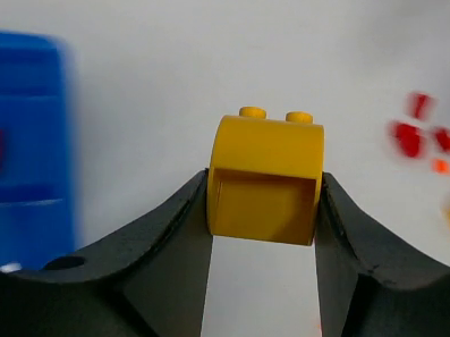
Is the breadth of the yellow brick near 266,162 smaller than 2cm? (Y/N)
N
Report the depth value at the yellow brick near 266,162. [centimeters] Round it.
About 12cm from the camera.
